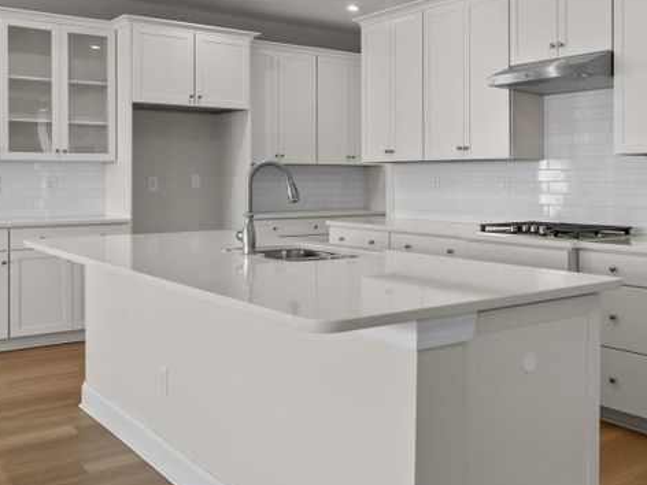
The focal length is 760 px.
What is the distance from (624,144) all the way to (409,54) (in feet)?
6.28

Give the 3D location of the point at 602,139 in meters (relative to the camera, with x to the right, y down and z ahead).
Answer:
(1.58, -0.58, 4.09)

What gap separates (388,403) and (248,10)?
5194mm

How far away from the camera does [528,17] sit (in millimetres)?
4118

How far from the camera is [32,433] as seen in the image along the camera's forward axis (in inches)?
150

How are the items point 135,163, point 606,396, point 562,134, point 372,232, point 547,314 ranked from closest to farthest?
point 547,314
point 606,396
point 562,134
point 372,232
point 135,163

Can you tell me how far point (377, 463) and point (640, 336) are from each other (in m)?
1.84

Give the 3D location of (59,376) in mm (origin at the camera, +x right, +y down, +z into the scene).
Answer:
(-1550, 787, 4853)

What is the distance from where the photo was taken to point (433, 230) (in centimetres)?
462

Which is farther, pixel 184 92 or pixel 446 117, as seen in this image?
pixel 184 92

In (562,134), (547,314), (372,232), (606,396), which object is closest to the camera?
(547,314)

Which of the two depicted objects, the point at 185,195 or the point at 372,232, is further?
the point at 185,195

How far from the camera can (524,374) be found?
81.7 inches

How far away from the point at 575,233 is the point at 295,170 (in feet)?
12.2

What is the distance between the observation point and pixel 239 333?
2698 mm

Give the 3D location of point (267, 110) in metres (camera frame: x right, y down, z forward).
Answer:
(-0.46, -1.13, 6.51)

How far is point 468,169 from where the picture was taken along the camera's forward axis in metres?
5.08

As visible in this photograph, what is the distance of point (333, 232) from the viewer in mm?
5647

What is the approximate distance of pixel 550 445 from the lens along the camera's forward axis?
2.15 meters

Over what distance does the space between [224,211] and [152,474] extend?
3.79 m

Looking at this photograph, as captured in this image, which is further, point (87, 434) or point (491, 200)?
point (491, 200)

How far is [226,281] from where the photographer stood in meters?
2.32

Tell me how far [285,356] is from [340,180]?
16.3 ft
